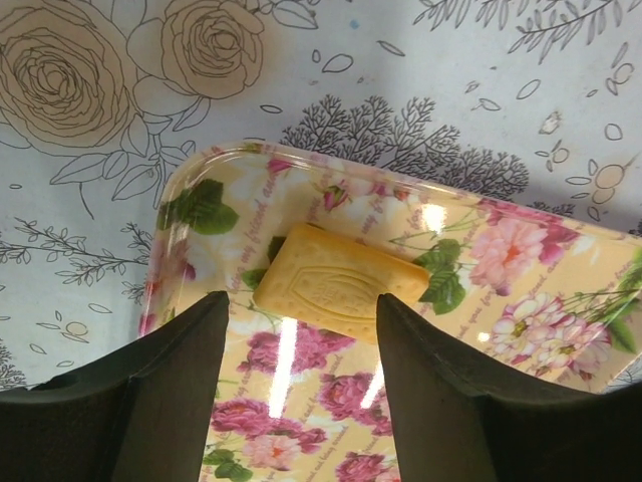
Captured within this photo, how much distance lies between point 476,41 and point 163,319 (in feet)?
0.431

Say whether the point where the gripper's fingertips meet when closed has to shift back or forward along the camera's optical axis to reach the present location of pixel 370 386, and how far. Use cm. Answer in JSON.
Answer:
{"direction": "forward", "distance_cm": 4.8}

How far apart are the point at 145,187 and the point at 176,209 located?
1.8 centimetres

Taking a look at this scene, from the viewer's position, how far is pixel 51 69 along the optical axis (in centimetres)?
10.7

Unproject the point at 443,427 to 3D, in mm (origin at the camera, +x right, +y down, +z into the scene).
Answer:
(22, 33, 76)

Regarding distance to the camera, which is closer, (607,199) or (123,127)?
(123,127)

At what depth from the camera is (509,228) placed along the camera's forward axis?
0.157m

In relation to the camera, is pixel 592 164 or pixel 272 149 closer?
pixel 272 149

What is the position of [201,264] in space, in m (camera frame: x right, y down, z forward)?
(-0.041, 0.008, 0.146)

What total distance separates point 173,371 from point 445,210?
101mm

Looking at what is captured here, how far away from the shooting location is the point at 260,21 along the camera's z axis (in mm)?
109

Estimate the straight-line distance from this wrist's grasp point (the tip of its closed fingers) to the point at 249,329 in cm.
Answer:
3.1

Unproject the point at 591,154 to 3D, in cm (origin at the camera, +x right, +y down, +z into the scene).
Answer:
(9.2, -3.0, 14.8)

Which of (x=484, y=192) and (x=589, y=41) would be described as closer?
(x=589, y=41)

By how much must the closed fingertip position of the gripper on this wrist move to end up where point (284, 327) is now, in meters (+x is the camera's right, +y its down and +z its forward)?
(-0.008, 0.014, 0.019)

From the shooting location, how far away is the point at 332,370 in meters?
0.186

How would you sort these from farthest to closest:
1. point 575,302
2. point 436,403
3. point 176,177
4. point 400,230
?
point 575,302 → point 400,230 → point 176,177 → point 436,403

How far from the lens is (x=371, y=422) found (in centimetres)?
21.4

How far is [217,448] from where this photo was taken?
0.209 metres

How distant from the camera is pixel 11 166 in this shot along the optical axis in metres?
0.119

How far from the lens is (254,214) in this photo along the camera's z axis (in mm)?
137

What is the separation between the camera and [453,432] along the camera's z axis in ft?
0.231

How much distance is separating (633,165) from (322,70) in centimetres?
11.7

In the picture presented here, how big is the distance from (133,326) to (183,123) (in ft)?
0.274

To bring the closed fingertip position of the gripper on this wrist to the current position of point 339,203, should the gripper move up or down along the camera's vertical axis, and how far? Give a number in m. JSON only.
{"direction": "up", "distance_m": 0.032}

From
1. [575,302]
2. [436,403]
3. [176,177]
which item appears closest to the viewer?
[436,403]

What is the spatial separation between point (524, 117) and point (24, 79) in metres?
0.142
